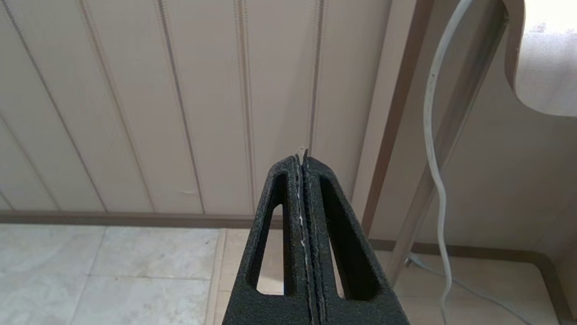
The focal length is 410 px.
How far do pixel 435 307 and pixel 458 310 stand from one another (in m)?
0.048

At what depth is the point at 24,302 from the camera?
32.76 inches

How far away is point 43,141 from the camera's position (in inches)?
31.80

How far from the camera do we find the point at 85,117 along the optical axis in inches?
30.25

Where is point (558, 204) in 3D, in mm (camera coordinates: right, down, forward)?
(543, 87, 842)

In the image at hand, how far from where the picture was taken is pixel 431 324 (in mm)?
847

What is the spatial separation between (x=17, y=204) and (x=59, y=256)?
17.5 cm

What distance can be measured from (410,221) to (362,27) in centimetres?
32.8

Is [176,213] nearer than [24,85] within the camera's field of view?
No

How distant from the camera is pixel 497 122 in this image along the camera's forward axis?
2.327ft

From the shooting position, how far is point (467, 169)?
0.794 m

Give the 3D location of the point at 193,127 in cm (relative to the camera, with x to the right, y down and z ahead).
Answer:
(-18.7, -6.7, 79.3)

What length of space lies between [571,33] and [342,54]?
453 mm

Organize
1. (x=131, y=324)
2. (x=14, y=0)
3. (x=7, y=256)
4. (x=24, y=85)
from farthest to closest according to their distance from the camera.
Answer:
(x=7, y=256) > (x=131, y=324) > (x=24, y=85) > (x=14, y=0)

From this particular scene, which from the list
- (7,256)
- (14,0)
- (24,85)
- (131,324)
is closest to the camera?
(14,0)

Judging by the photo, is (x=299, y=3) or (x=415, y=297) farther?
(x=415, y=297)

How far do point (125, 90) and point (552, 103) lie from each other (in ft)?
2.158

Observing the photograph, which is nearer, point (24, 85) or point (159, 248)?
point (24, 85)

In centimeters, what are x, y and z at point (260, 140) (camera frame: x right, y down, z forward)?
(-5.7, -4.2, 82.1)

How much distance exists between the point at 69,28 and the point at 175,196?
1.386ft

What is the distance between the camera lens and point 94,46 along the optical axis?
26.28 inches

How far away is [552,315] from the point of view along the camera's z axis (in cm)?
85.5

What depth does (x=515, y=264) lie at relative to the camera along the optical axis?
941mm
